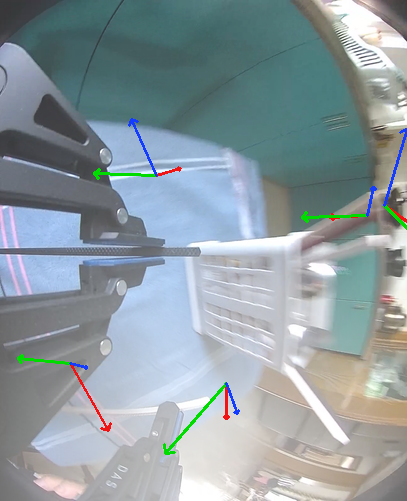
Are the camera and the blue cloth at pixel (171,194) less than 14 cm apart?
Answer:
No.
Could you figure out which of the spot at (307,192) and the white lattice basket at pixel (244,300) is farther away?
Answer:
My answer is the spot at (307,192).
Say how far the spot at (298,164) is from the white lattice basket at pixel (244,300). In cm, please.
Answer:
103.7 cm or so.
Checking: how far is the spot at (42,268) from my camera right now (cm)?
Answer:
14.6 cm or so.
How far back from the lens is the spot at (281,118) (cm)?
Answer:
Maybe 54.6 cm.
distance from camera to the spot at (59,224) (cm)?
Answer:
It's roughly 15.9 cm from the lens.
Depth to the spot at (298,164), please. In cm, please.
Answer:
It's 93.3 cm away.
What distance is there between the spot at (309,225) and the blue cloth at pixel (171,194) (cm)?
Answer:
Around 133.7 cm.
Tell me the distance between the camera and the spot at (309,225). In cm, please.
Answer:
Its depth is about 130.1 cm.
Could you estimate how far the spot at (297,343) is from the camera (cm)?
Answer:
Its depth is about 18.9 cm.
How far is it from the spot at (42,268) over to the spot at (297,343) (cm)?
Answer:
Estimated: 29.6 cm.
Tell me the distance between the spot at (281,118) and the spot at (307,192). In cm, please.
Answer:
It comes to 88.7 cm.
